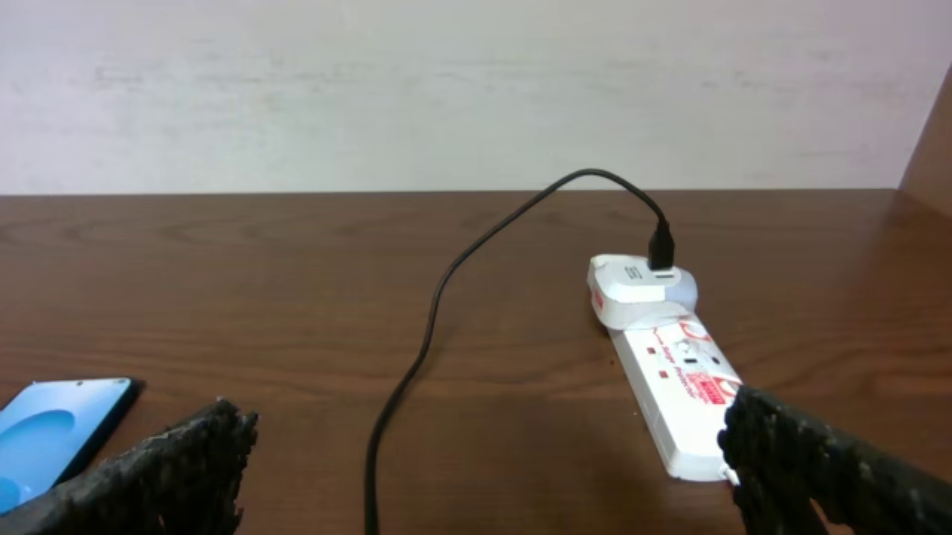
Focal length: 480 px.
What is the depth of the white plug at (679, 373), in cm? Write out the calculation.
True size ≈ 15.3 cm
Opposite edges: (626, 256), (724, 471)
Apparent size = √((724 − 626)² + (471 − 256)²) = 236 px
Depth = focal length × true size ÷ apparent size = 480 × 15.3 ÷ 236 = 31.1 cm
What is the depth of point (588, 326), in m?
0.387
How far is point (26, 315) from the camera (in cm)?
40.2
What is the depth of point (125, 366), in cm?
34.9
